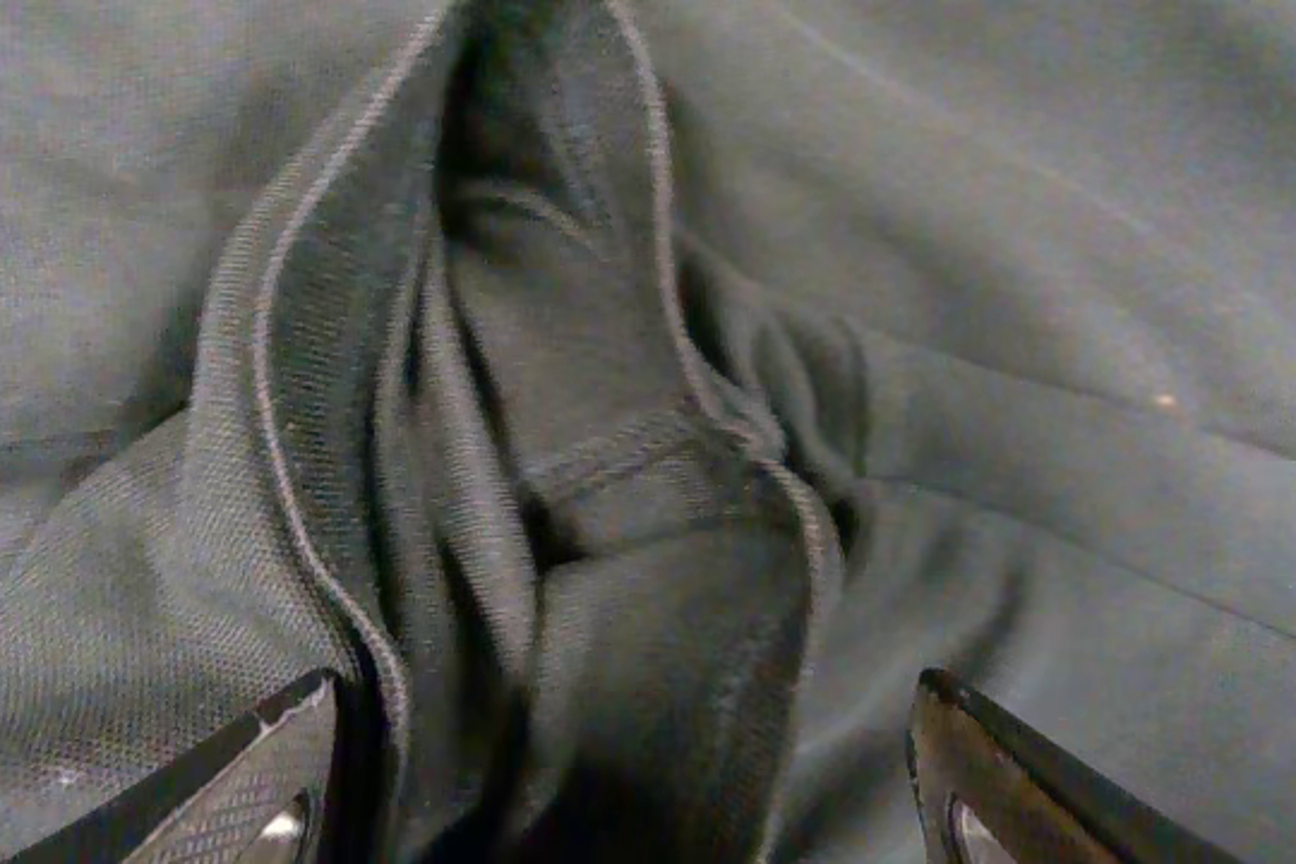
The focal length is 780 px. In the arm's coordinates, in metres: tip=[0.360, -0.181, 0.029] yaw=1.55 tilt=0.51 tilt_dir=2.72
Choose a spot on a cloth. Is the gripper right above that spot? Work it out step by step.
Cloth: pixel (565, 481)
Going straight down, the gripper lands at: (581, 630)
Error right in the image: about -0.004 m
Error up in the image: about 0.027 m
Image right, in the arm's axes = (cos(yaw), sin(yaw)) = (cos(1.55), sin(1.55)) = (0.021, 1.000)
Image up, in the arm's axes = (-sin(yaw), cos(yaw)) = (-1.000, 0.021)
Move = error right * image right + error up * image up = -0.004 * (0.021, 1.000) + 0.027 * (-1.000, 0.021) = (-0.027, -0.003) m
Goal = tip + move = (0.360, -0.181) + (-0.027, -0.003) = (0.333, -0.184) m
Distance to move = sqrt((-0.027)^2 + (-0.003)^2) = 0.027 m
Lined up (within 0.02 m)? 0.027 >= 0.02, so no
